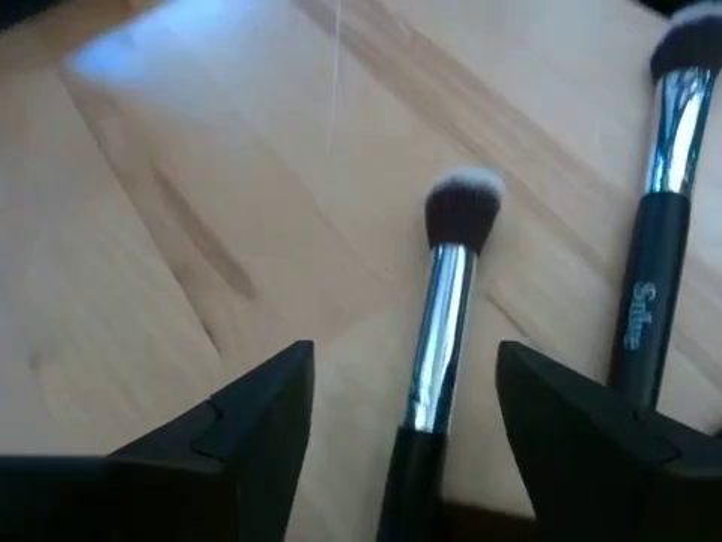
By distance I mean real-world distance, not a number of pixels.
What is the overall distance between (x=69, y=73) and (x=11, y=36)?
5.1 centimetres

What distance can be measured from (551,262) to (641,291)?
27 millimetres

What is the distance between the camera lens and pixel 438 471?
112mm

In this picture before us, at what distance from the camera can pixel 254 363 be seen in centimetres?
14.4

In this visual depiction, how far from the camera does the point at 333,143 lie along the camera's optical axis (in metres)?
0.178

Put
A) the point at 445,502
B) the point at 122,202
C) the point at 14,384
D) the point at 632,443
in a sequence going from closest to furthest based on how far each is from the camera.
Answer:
1. the point at 632,443
2. the point at 445,502
3. the point at 14,384
4. the point at 122,202

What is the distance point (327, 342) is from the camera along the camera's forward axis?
143 mm

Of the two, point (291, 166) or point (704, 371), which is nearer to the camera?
point (704, 371)

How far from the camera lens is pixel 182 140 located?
19.0 cm

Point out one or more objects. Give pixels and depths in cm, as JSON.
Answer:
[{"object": "makeup brush", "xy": [448, 286], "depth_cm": 12.8}]

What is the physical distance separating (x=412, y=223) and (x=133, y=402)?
0.101 meters

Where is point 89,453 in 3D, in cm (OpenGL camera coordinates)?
(-7.6, -5.1, -13.5)

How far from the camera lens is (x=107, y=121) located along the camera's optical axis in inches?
7.91

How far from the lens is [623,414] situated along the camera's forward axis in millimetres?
68

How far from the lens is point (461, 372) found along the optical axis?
13.0 cm

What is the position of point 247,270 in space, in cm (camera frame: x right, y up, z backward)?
(-3.7, 0.0, -15.9)

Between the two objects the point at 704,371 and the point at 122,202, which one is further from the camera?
the point at 122,202

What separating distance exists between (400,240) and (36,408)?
122 millimetres
